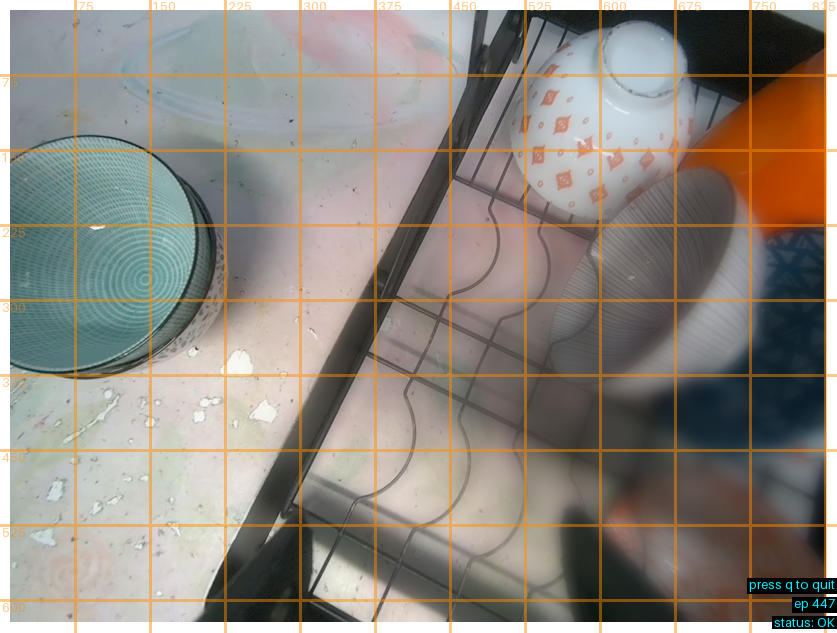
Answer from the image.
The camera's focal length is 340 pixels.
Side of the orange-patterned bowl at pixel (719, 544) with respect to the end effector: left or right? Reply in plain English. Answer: To reach the orange-patterned bowl at pixel (719, 544), the hand has to go right.
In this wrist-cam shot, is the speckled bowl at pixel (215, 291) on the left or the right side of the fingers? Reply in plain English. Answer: To center on the speckled bowl at pixel (215, 291), the arm must translate left.
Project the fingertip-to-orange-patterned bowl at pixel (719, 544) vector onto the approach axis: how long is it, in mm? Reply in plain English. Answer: The approach depth from the fingertips to the orange-patterned bowl at pixel (719, 544) is about 50 millimetres.
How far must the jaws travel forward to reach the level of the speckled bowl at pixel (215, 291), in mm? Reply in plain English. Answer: The gripper's remaining advance to be level with the speckled bowl at pixel (215, 291) is 118 millimetres.
